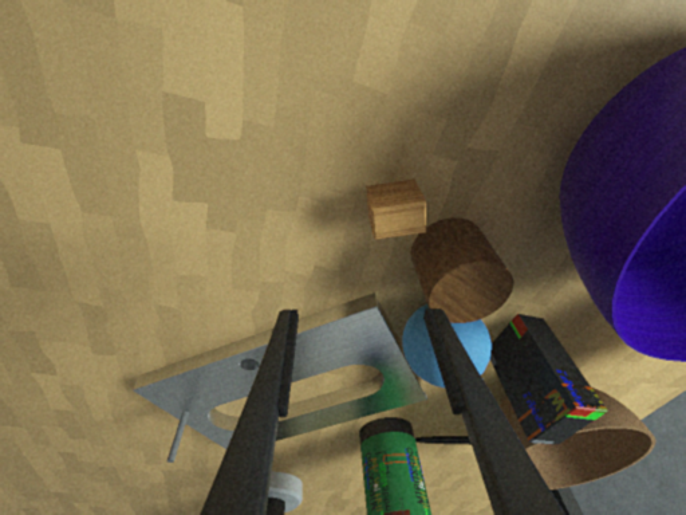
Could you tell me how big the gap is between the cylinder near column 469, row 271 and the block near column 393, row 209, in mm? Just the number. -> 16
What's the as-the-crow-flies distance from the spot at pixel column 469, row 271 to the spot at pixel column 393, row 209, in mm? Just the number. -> 50
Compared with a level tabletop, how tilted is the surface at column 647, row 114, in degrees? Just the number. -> 76
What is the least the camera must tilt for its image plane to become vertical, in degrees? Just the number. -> 52
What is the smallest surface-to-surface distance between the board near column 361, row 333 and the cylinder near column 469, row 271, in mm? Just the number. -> 34
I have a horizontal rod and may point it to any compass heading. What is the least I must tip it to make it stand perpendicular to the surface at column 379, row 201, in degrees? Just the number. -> 2
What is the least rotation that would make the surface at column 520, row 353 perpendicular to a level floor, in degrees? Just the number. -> 0
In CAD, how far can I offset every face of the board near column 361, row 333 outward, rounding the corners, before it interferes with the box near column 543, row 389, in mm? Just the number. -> 61
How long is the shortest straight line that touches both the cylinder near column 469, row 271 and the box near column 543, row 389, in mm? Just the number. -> 69
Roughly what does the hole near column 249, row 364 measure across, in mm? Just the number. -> 15
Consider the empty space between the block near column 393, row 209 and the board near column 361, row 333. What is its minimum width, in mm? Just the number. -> 63
